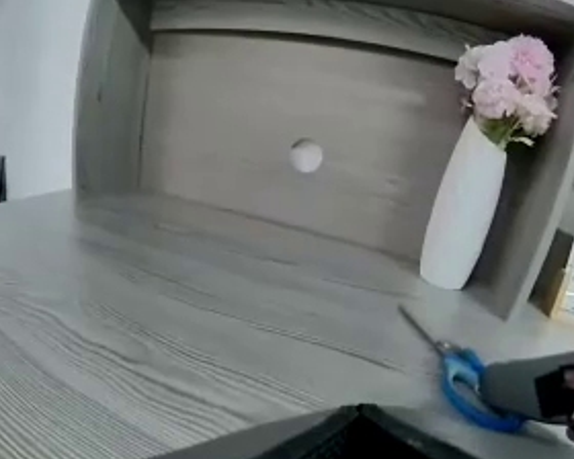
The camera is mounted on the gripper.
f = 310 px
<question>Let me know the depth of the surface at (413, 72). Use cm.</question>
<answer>36.7 centimetres</answer>
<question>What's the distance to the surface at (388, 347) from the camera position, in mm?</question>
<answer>217 millimetres</answer>
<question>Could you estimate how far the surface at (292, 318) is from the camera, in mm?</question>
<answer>243 millimetres</answer>
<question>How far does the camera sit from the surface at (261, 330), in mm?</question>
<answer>222 millimetres</answer>
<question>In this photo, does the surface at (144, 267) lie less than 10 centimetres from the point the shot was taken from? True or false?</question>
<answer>false</answer>
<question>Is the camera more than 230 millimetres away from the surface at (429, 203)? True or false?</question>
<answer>true</answer>
